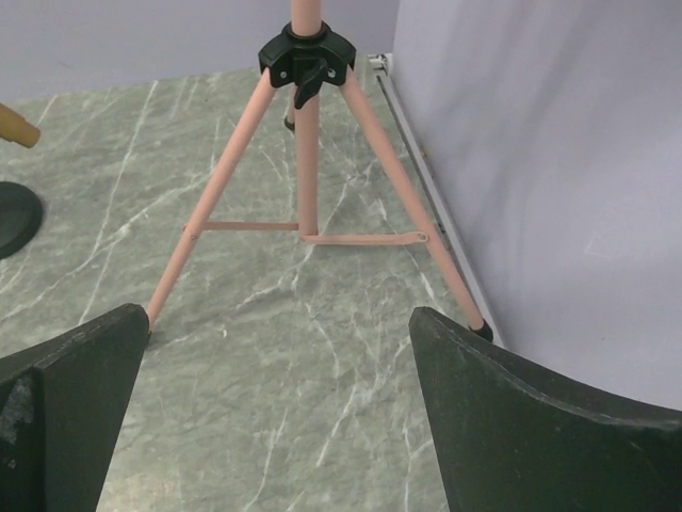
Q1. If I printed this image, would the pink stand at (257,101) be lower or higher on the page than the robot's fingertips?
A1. higher

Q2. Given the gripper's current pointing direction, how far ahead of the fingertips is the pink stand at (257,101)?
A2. about 19.9 cm

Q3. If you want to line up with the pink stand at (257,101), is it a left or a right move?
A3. left

